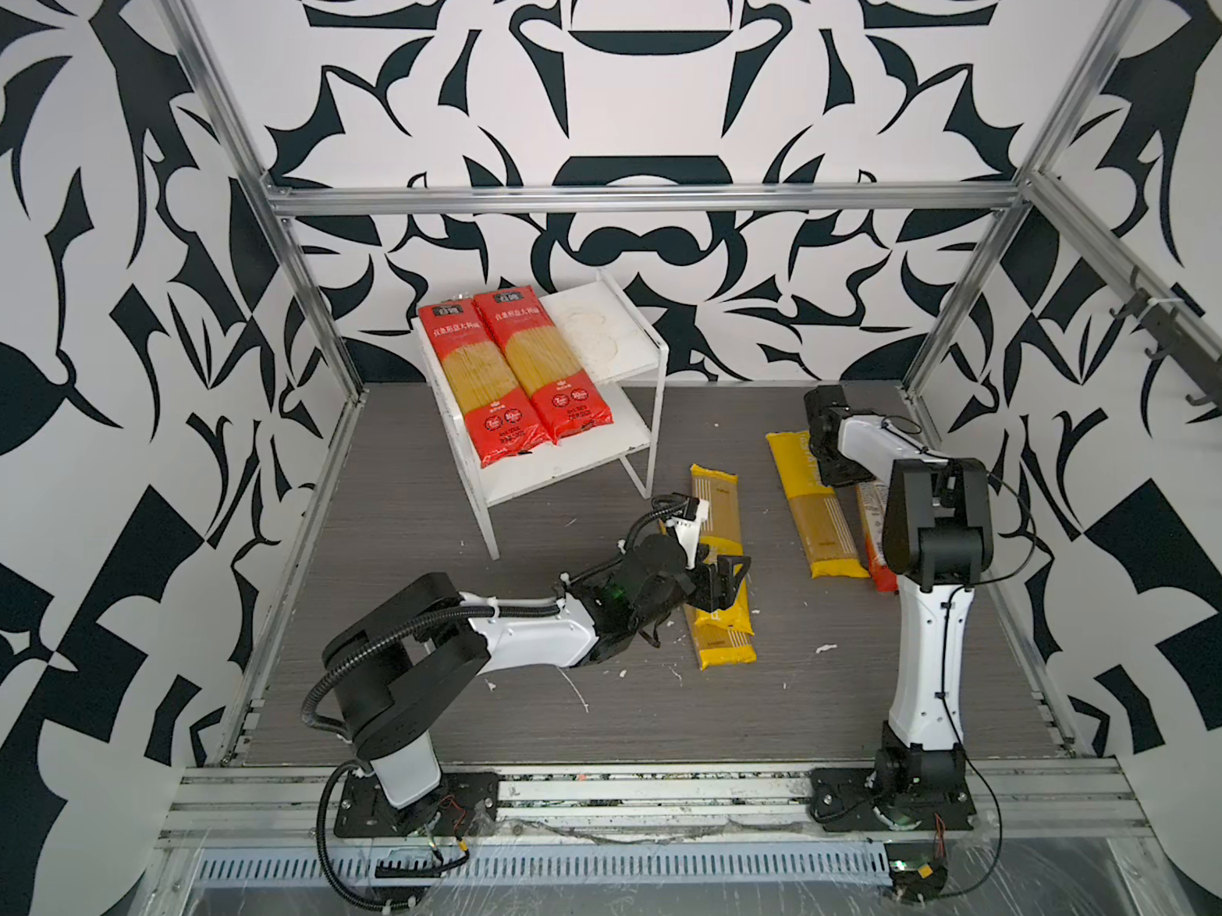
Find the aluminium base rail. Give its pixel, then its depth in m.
(210, 805), 0.765 m
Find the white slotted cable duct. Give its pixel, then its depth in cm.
(791, 863), 71.8 cm
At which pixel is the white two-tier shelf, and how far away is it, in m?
(623, 351), 0.816 m
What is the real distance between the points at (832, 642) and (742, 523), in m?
0.23
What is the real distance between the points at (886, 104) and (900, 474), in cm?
59.0
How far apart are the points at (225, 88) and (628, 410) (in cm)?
74.3
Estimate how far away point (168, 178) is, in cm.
76.5
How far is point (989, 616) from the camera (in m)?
0.96
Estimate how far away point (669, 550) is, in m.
0.67
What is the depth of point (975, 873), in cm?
70.4
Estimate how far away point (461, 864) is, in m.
0.71
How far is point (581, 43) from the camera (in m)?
0.80
